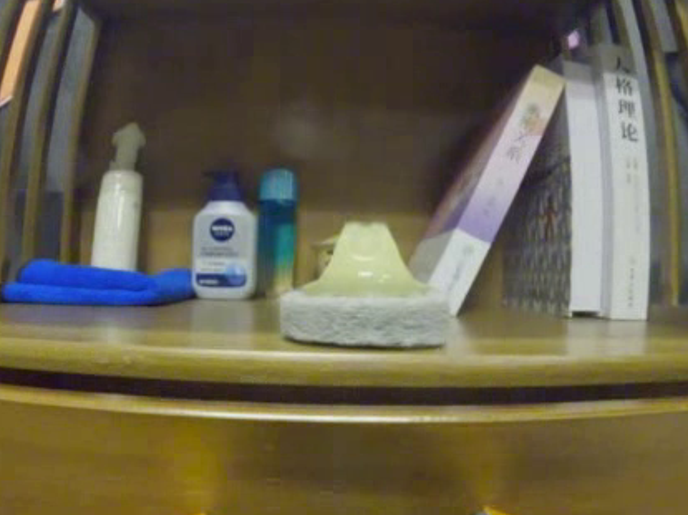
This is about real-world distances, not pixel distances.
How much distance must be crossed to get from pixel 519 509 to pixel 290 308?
0.122 meters

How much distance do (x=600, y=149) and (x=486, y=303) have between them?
0.219 meters

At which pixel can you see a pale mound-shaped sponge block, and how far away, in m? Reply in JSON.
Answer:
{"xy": [365, 295], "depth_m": 0.202}

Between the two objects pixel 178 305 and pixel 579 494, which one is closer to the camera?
pixel 579 494

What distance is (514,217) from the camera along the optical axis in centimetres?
52.1

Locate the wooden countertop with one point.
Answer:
(599, 350)

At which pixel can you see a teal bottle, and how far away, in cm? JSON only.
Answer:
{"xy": [276, 217], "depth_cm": 51.0}

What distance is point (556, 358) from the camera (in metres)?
0.177

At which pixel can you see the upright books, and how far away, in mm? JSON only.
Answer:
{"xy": [609, 191], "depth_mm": 381}

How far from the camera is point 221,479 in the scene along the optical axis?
136 millimetres

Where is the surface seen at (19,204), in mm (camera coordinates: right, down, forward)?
(-286, -62, 408)

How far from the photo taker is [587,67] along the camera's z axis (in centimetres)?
39.8

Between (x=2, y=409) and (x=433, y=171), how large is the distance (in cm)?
49.0

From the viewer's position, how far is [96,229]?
1.579 ft

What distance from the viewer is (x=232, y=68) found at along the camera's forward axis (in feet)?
1.795

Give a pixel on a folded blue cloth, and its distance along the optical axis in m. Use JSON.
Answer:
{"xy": [96, 283], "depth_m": 0.386}

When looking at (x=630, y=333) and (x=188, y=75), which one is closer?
(x=630, y=333)

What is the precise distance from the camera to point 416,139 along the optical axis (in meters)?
0.554

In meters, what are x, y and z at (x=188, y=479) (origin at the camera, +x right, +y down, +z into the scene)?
(-0.045, 0.071, 0.135)

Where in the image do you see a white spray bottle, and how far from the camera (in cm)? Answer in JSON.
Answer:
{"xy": [118, 202], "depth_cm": 48.7}

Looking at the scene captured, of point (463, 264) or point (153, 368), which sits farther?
point (463, 264)

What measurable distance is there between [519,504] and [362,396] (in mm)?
66

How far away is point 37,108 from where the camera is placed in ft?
1.392
